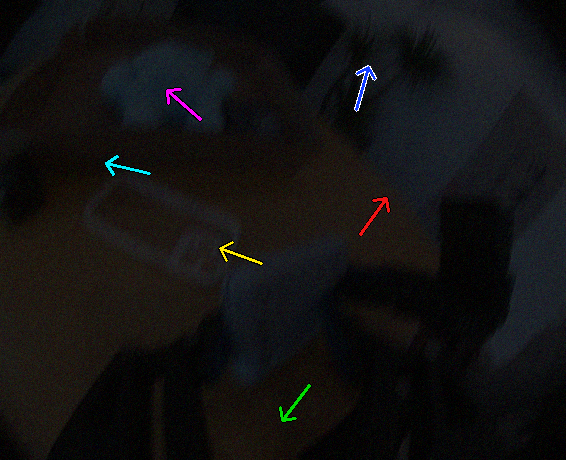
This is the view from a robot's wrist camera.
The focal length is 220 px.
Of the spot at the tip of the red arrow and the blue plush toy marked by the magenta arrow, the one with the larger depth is the spot at the tip of the red arrow.
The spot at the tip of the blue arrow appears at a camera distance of 125 centimeters.
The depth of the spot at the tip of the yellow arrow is 19 centimeters.
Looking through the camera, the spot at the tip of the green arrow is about 11 centimeters away.
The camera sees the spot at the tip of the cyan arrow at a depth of 15 centimeters.
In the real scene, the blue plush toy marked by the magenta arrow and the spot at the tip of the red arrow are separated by 59 centimeters, point to point.
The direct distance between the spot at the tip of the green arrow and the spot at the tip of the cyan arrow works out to 26 centimeters.
